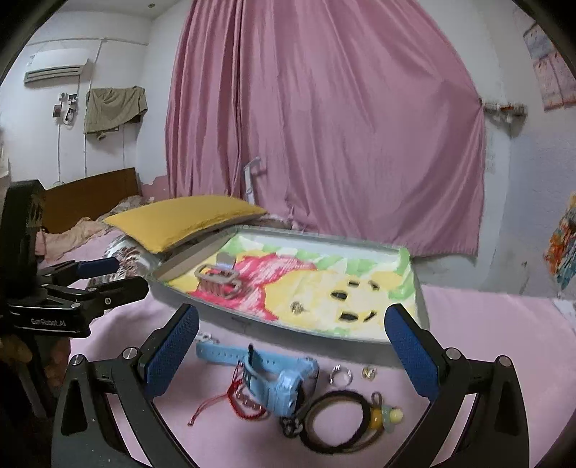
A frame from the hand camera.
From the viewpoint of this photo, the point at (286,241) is 448 mm away.
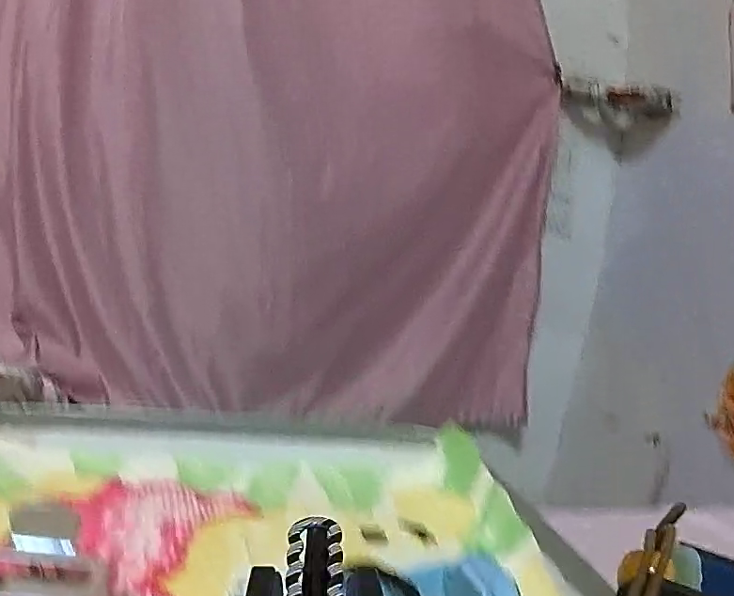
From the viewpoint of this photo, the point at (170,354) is 1313 mm away.
